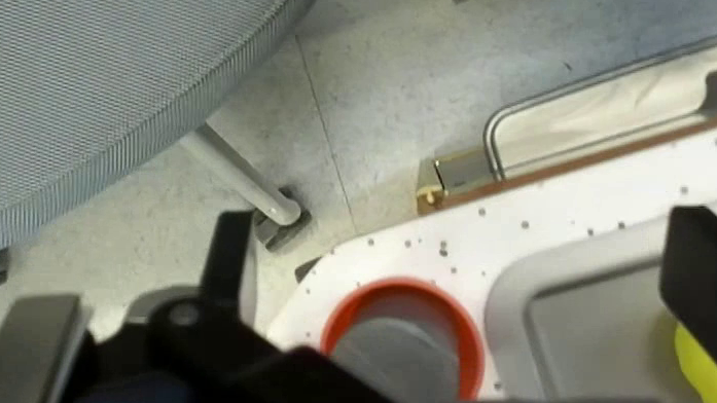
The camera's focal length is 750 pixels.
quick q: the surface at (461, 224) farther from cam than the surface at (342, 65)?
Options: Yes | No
No
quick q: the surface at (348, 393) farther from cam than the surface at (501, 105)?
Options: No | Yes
No
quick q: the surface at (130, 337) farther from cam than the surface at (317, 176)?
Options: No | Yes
No
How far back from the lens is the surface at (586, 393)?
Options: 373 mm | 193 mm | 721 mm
373 mm
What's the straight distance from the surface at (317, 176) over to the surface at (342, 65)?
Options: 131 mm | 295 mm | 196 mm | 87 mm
131 mm
